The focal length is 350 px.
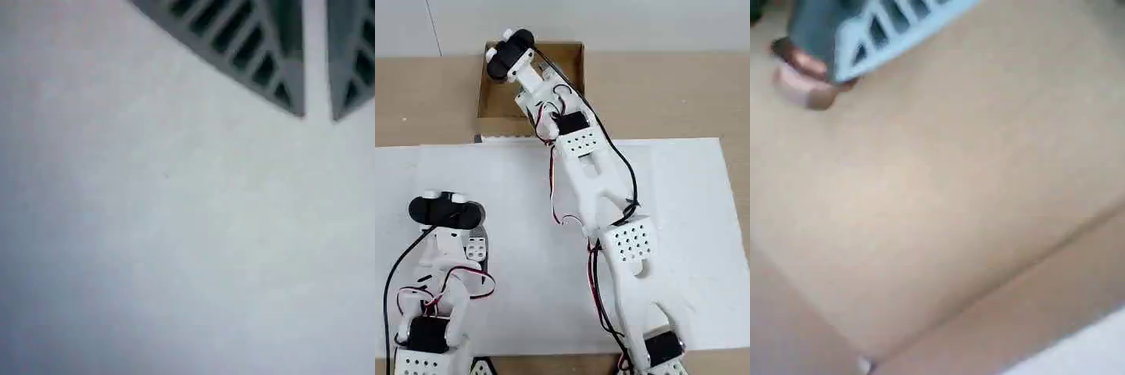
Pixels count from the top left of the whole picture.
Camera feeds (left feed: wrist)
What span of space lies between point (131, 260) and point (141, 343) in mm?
39

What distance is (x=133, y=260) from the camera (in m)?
0.181

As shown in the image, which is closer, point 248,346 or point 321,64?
point 248,346

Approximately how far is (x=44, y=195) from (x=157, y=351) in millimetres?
99

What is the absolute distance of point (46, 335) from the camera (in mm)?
172

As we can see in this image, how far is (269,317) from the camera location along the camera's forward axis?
170 mm

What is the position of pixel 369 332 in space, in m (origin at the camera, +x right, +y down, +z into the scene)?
(0.087, 0.069, 0.167)

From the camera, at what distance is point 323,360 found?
16.3 centimetres

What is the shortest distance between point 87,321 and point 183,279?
0.049 m

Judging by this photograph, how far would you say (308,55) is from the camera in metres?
0.241

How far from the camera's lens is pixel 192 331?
0.169 metres

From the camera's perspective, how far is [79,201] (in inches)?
7.61

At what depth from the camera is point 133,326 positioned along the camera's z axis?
171 mm

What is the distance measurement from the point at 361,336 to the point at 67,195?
164mm

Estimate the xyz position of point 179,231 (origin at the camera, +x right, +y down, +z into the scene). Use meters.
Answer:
(-0.004, 0.023, 0.187)

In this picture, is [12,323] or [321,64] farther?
[321,64]

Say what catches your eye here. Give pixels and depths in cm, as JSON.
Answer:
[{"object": "white paper sheet", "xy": [192, 249], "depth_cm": 18.4}]
